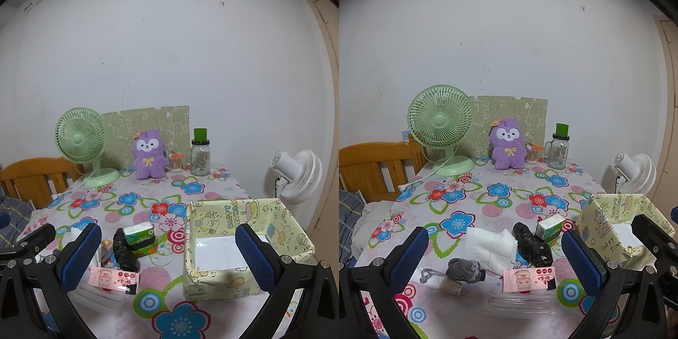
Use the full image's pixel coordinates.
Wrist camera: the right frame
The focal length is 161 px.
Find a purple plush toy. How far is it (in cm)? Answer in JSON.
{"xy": [508, 147], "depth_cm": 60.7}
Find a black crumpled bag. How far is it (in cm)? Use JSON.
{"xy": [531, 246], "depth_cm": 25.6}
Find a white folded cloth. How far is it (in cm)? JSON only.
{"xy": [490, 246], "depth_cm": 24.6}
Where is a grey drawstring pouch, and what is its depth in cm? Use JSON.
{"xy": [464, 269], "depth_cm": 20.9}
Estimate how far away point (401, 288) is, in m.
0.061
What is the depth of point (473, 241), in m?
0.257
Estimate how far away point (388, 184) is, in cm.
77.1
